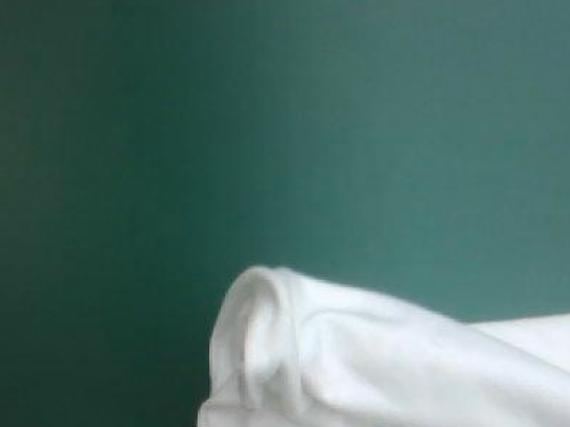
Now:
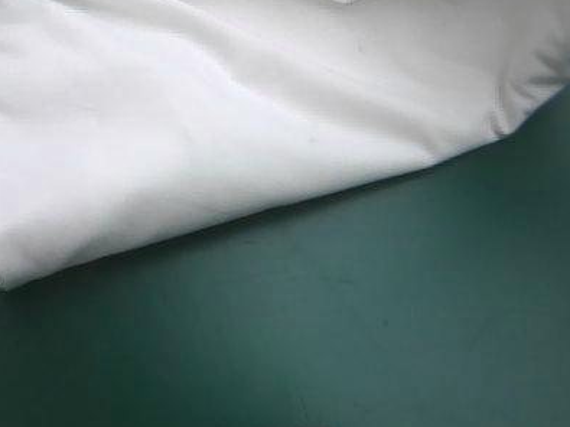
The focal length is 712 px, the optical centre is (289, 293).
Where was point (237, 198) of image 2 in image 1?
out of view
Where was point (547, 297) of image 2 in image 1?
out of view
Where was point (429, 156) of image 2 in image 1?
out of view
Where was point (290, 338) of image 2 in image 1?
out of view
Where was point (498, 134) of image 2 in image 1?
out of view
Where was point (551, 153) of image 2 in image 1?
out of view
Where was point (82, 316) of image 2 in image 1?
out of view
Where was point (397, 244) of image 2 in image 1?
out of view
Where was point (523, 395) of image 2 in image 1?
out of view
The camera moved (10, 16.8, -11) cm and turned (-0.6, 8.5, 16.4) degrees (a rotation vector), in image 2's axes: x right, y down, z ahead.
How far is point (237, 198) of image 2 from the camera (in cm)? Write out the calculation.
Match in image 1: out of view, so can't triangulate
Depth ~ 30.6 cm
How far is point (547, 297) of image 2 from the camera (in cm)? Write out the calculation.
Match in image 1: out of view, so can't triangulate
Depth ~ 31.3 cm
